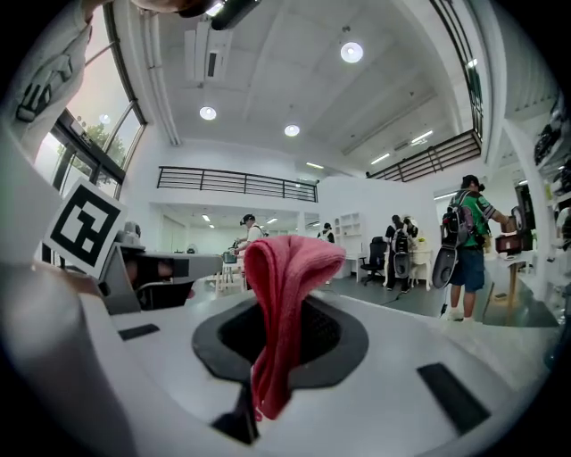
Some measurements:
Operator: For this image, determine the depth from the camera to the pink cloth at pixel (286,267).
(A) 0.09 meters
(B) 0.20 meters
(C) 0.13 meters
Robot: A
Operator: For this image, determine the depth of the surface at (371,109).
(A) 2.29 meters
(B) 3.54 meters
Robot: B
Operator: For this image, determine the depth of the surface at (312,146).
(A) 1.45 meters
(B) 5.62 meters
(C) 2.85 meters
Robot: B
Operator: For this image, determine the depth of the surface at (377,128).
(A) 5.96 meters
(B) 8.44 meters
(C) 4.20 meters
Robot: C
